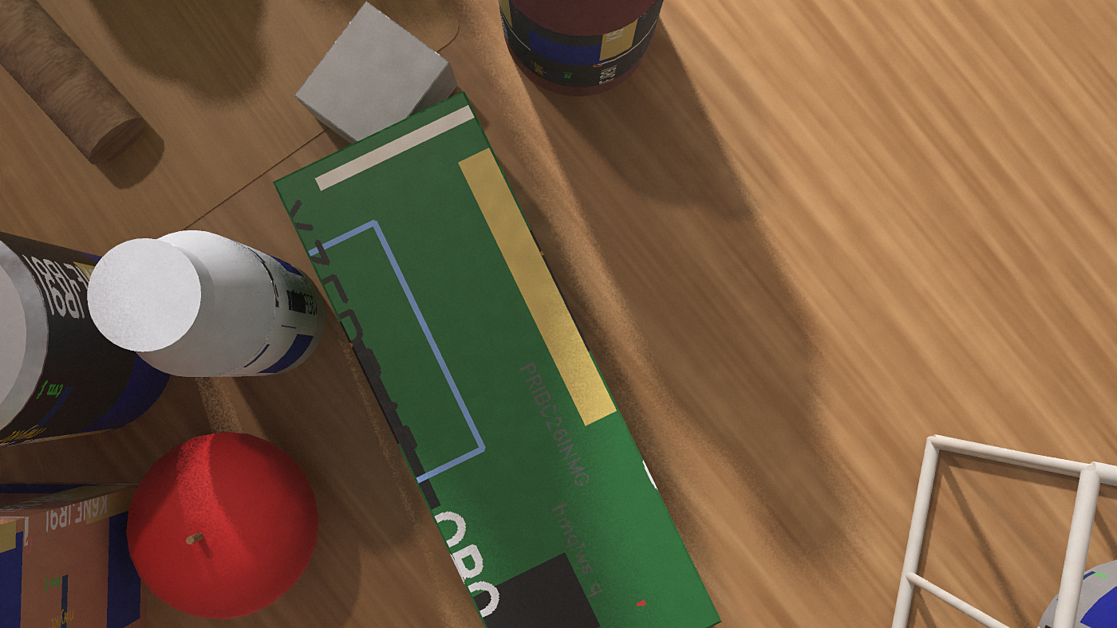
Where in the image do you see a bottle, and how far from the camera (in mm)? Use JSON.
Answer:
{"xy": [206, 306], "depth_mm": 323}

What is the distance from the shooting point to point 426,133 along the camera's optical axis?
1.256 feet

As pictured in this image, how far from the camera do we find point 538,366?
1.245 ft

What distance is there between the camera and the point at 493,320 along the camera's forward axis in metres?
0.380

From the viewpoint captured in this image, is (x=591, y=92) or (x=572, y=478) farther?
(x=591, y=92)

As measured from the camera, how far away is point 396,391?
1.243ft

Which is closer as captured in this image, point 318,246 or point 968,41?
point 318,246

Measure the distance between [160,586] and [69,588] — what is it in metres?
0.030

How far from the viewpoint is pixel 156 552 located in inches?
15.45

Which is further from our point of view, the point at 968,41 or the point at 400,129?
the point at 968,41

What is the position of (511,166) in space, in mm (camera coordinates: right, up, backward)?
(-18, 56, -455)

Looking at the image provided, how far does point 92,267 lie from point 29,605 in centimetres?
11.0

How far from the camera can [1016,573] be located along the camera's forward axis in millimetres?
448

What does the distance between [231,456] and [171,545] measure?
0.034 metres

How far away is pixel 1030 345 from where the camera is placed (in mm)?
452

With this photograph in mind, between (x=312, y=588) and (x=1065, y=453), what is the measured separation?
0.285m

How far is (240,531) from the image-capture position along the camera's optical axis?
15.41 inches

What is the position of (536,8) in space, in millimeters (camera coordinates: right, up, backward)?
(-7, 91, -359)
